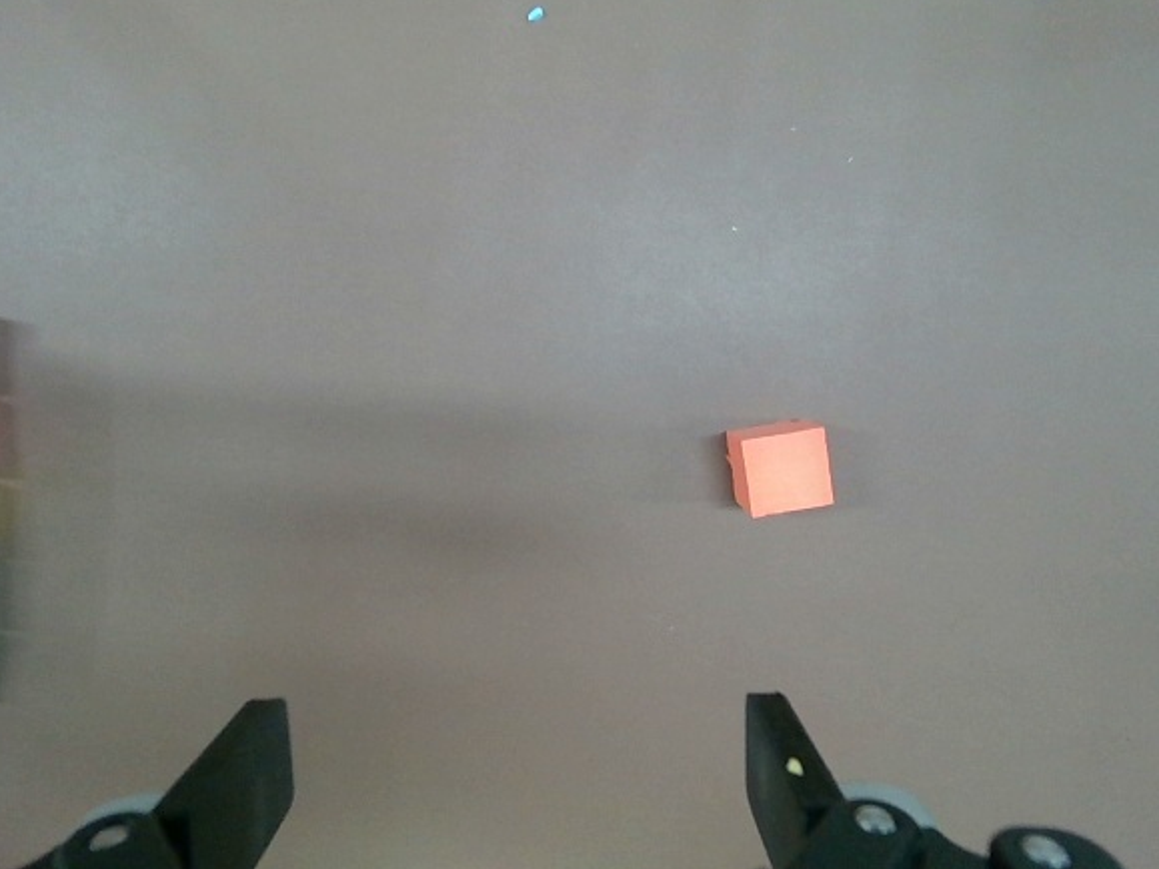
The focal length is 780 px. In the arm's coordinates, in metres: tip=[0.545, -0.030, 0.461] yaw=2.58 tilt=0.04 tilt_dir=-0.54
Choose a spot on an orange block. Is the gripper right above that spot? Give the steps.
Orange block: pixel (781, 475)
Spot straight below the gripper: (576, 430)
Offset right in the image ≈ 0.150 m
Offset up in the image ≈ -0.027 m
Image right, in the arm's axes = (cos(yaw), sin(yaw)) = (cos(2.58), sin(2.58)) = (-0.846, 0.533)
Image up, in the arm's axes = (-sin(yaw), cos(yaw)) = (-0.533, -0.846)
Move = offset right · image right + offset up · image up = 0.150 · (-0.846, 0.533) + (-0.027) · (-0.533, -0.846) = (-0.113, 0.103) m
Goal = tip + move = (0.545, -0.030) + (-0.113, 0.103) = (0.432, 0.073) m
Length of the move = √((-0.113)² + 0.103²) = 0.153 m
Lined up (within 0.02 m)? 0.153 ≥ 0.02, so no
